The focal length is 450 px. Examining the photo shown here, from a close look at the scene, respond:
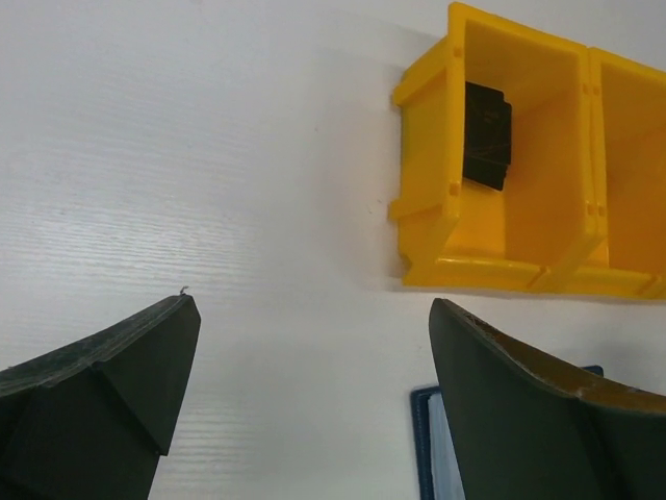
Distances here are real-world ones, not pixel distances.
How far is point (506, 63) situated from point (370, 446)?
0.291 m

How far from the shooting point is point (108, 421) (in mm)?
89

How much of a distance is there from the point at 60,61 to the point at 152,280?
0.143 meters

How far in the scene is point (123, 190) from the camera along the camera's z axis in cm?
27.3

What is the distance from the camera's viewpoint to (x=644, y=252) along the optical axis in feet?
1.254

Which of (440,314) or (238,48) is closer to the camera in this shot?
(440,314)

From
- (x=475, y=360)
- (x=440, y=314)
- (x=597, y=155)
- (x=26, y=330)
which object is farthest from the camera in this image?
(x=597, y=155)

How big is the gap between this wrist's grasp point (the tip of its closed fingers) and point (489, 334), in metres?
0.062

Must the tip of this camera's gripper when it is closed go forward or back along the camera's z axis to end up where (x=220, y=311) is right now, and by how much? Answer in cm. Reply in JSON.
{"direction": "forward", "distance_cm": 13.7}

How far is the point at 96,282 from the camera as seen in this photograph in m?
0.262

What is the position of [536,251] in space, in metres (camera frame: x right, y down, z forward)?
(0.152, 0.001, 0.340)

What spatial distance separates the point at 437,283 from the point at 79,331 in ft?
0.746

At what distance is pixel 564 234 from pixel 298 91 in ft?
0.701

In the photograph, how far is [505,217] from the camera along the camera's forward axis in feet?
1.228

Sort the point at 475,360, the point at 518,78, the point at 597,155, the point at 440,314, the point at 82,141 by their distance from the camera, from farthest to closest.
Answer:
the point at 518,78, the point at 597,155, the point at 82,141, the point at 440,314, the point at 475,360

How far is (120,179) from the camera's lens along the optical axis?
27.3 centimetres

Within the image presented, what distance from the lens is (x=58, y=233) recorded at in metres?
0.258

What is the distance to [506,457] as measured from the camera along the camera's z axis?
0.083m

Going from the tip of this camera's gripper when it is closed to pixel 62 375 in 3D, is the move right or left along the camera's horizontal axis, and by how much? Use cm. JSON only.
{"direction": "left", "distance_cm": 4.1}

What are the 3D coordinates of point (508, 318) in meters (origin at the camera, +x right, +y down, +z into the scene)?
(0.143, 0.056, 0.370)

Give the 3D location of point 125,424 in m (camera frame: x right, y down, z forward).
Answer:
(-0.045, 0.038, 0.096)

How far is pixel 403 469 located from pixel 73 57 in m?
0.348

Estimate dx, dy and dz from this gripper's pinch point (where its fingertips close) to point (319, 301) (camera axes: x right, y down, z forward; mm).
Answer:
(-2, 17, 163)

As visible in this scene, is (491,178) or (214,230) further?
(491,178)

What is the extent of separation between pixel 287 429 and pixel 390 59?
284 millimetres

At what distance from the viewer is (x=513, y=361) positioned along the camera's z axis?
8.8 cm

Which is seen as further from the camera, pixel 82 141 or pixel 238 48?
pixel 238 48
